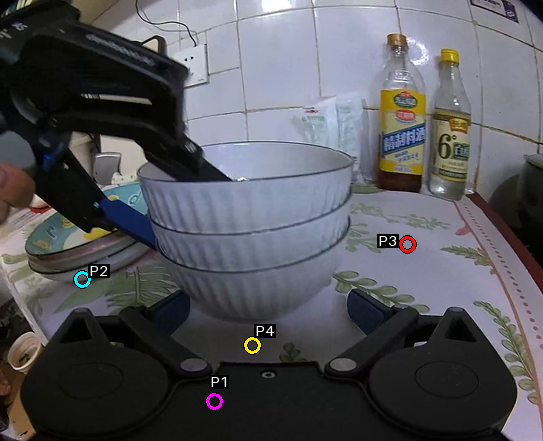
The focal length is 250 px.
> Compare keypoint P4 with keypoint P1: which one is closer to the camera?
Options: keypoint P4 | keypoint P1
keypoint P1
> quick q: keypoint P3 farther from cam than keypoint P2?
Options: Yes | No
Yes
